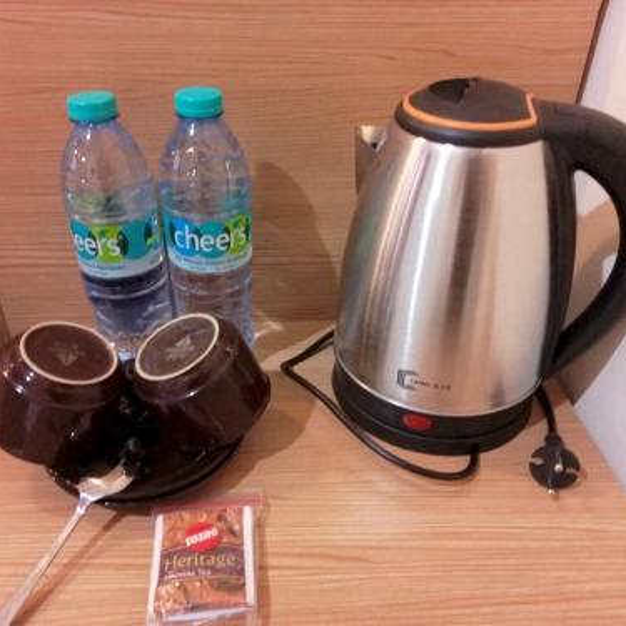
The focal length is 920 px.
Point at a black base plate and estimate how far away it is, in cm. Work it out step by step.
Pixel: (428, 423)
Opposite edges: (341, 406), (513, 436)
Size in the image = sqrt((513 - 341)^2 + (436 - 406)^2) = 175 px
Physical size ≈ 11.3 cm
Depth = focal length * physical size / size in the image = 920 * 11.3 / 175 = 59.4 cm
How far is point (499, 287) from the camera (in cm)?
52.4
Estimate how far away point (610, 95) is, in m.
0.598
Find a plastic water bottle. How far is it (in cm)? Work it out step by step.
Pixel: (116, 222)
Opposite edges: (89, 92), (132, 356)
Size in the image = sqrt((132 - 89)^2 + (356 - 92)^2) = 267 px
Physical size ≈ 18.5 cm
Depth = focal length * physical size / size in the image = 920 * 18.5 / 267 = 63.7 cm
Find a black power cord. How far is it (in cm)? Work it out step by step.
Pixel: (541, 459)
Opposite edges: (284, 373), (578, 476)
Size in the image = sqrt((578 - 284)^2 + (476 - 373)^2) = 312 px
Physical size ≈ 19.6 cm
Depth = focal length * physical size / size in the image = 920 * 19.6 / 312 = 57.8 cm
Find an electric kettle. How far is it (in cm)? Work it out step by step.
Pixel: (483, 259)
Opposite edges: (379, 436), (573, 106)
Size in the image = sqrt((573 - 379)^2 + (436 - 106)^2) = 383 px
Physical size ≈ 22.0 cm
Depth = focal length * physical size / size in the image = 920 * 22.0 / 383 = 52.8 cm
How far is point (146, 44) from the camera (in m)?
0.605
